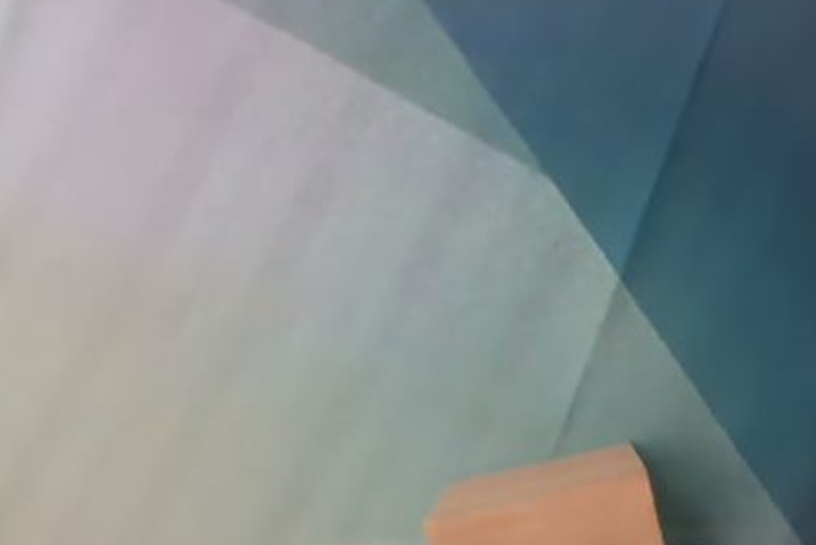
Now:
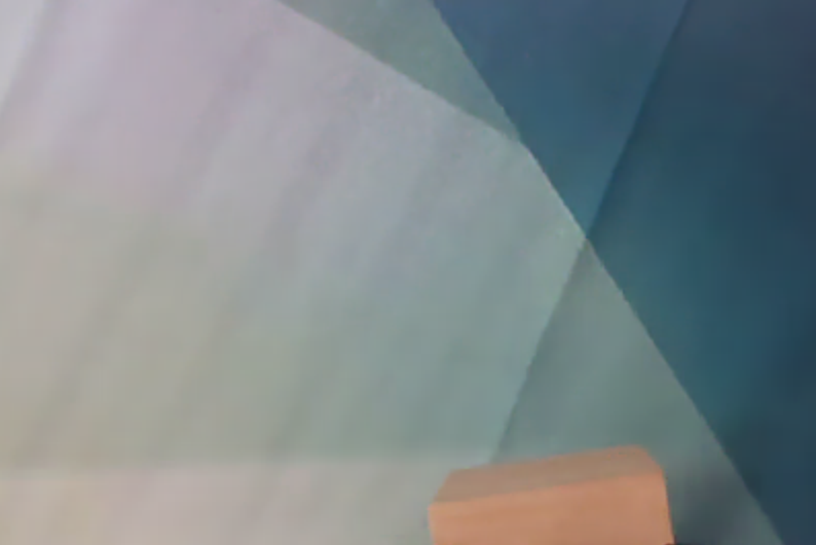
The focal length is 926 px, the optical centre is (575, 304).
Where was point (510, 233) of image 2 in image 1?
[532, 274]
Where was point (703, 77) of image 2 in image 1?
[747, 89]
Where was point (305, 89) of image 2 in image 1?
[293, 118]
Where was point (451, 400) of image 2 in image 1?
hidden
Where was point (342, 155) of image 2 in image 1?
[337, 192]
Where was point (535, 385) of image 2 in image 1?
hidden
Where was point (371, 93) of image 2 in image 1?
[368, 121]
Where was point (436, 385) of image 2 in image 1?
hidden
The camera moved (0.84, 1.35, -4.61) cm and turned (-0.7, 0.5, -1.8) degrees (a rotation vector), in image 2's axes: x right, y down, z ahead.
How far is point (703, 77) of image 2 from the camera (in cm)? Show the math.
Same point in image 1: (747, 89)
Lens distortion: small
With the camera's turn undone = (747, 89) rotated by (0.7, -0.5, 1.8) degrees = (746, 83)
Disparity in x = 746 - 703 = 43 px
Pixels from centre = 746 - 575 = 171 px
Depth = (focal length × move right - pixels from centre × move ahead) / disparity = (926 × 0.84 - 171 × (-4.61)) / 43 = (777.84 - (-788.31)) / 43 = 1566.15 / 43 = 36.4 cm
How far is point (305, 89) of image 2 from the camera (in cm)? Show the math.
Same point in image 1: (293, 118)
Lens distortion: small
With the camera's turn undone = (293, 118) rotated by (0.7, -0.5, 1.8) degrees = (290, 97)
Disparity in x = 290 - 305 = -15 px
Pixels from centre = 290 - 575 = -285 px
Depth = (focal length × move right - pixels from centre × move ahead) / disparity = (926 × 0.84 - (-285) × (-4.61)) / (-15) = (777.84 - 1313.85) / (-15) = -536.01 / (-15) = 35.7 cm
